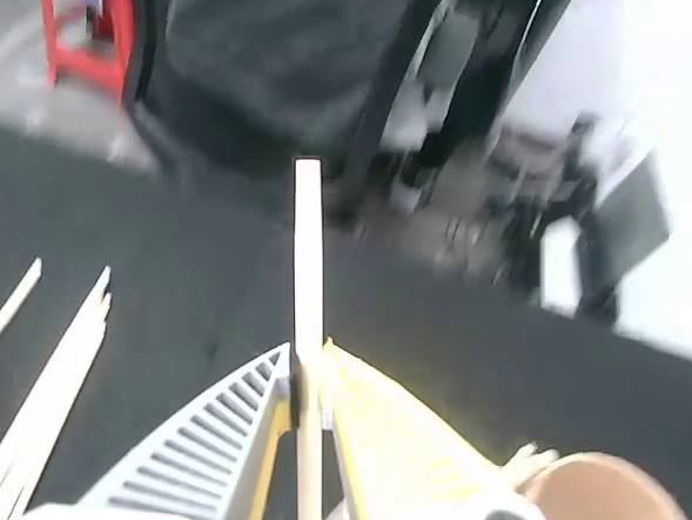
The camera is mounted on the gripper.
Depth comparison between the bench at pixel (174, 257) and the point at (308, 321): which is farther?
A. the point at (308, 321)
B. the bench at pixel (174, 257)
B
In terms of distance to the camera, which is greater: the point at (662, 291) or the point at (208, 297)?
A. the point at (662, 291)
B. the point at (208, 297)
A
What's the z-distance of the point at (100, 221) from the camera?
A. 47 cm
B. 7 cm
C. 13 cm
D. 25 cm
A
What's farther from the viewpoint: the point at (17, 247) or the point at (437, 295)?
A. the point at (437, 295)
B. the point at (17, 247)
A
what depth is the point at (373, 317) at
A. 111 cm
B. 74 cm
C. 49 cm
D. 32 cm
C
